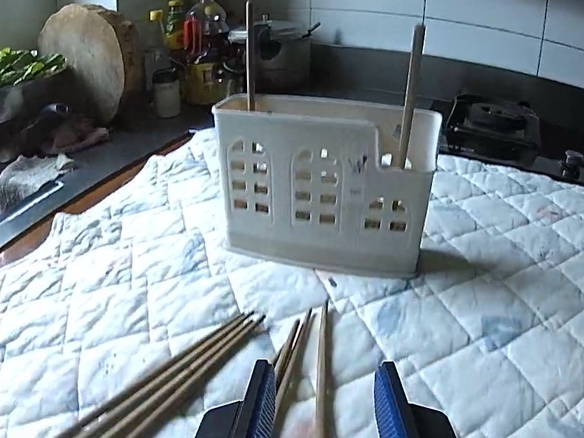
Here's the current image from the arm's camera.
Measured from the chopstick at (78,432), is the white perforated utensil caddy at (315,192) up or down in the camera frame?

Up

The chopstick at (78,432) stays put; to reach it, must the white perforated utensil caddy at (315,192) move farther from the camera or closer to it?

Closer

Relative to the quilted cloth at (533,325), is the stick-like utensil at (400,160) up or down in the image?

Up

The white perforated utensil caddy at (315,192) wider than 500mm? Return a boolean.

False

